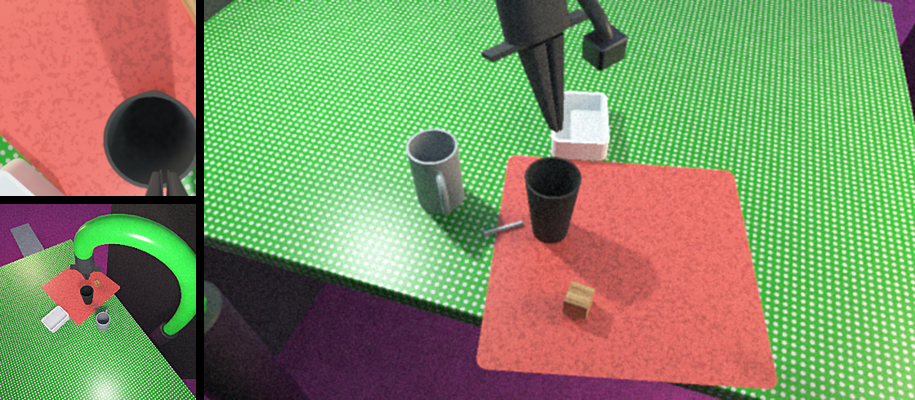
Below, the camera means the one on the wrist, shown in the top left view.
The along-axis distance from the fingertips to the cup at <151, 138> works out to 16.1 cm.
